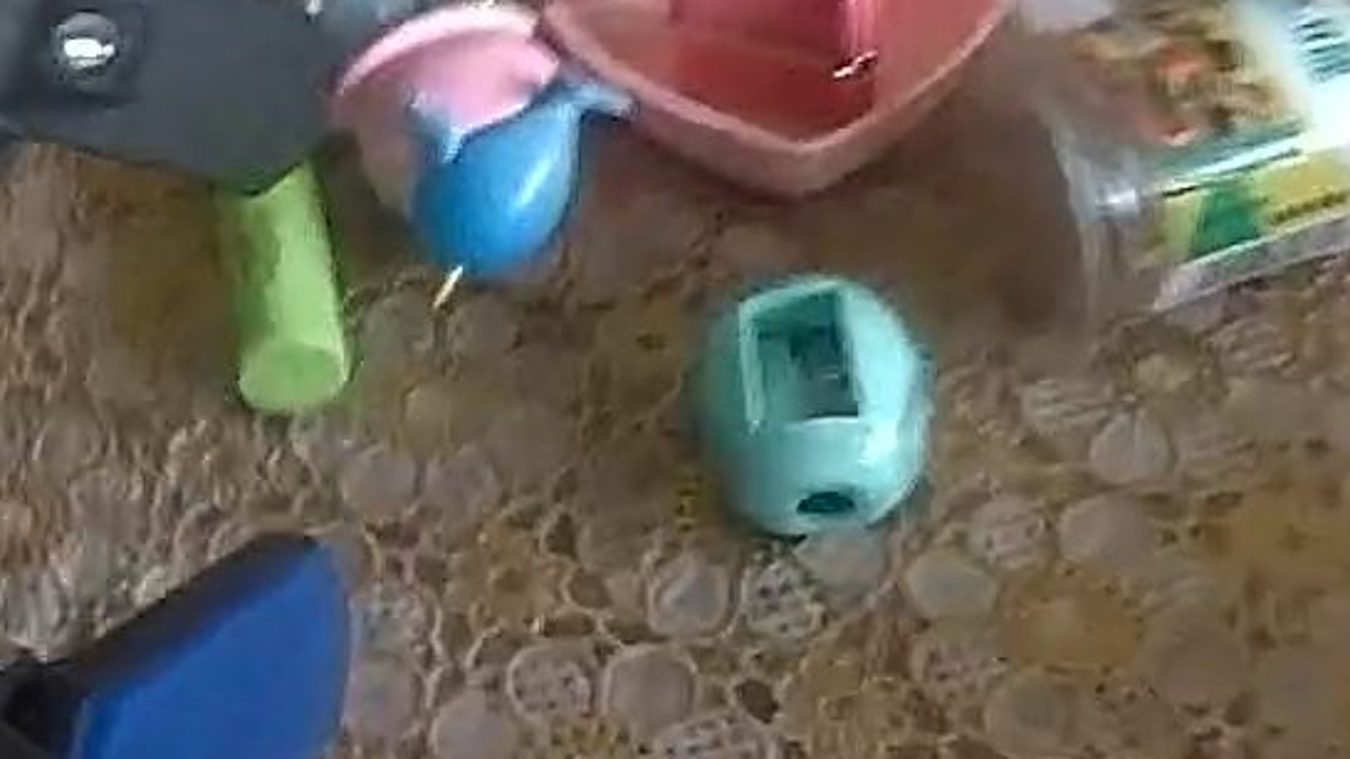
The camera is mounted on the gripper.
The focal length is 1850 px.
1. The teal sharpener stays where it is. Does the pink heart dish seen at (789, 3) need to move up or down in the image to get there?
down
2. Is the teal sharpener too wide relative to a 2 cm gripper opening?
yes
